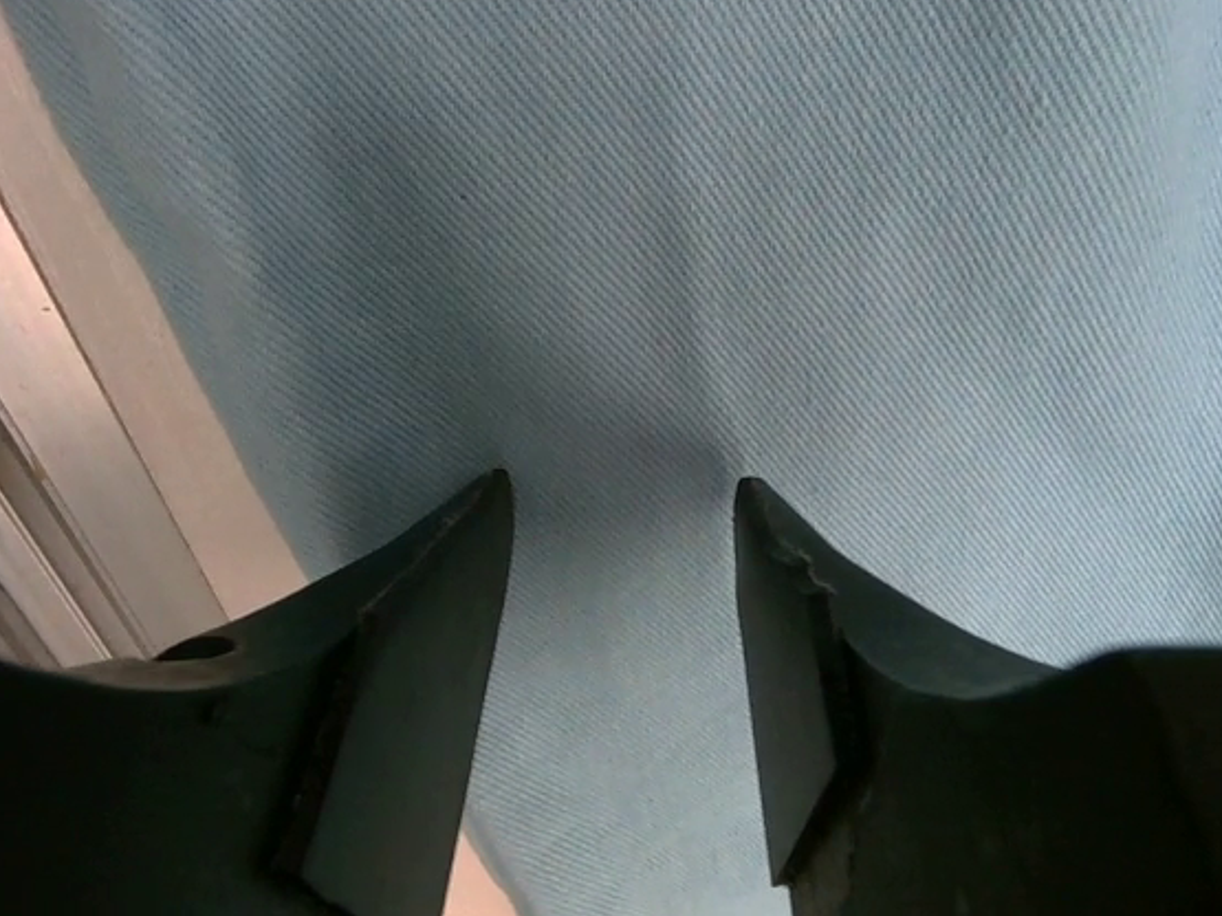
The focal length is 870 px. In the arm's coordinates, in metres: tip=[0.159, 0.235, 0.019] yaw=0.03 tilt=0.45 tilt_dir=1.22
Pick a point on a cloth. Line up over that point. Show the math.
Cloth: pixel (833, 192)
Where the gripper would land: (618, 491)
Gap right in the image ≈ 0.033 m
Gap up in the image ≈ 0.052 m
Image right, in the arm's axes = (cos(yaw), sin(yaw)) = (cos(0.03), sin(0.03)) = (1.000, 0.030)
Image up, in the arm's axes = (-sin(yaw), cos(yaw)) = (-0.030, 1.000)
Move = gap right × image right + gap up × image up = 0.033 × (1.000, 0.030) + 0.052 × (-0.030, 1.000) = (0.031, 0.053) m
New position = tip + move = (0.159, 0.235) + (0.031, 0.053) = (0.190, 0.288) m
Length of the move = √(0.031² + 0.053²) = 0.061 m
Lined up to begin with (within 0.02 m)? 0.061 ≥ 0.02, so no
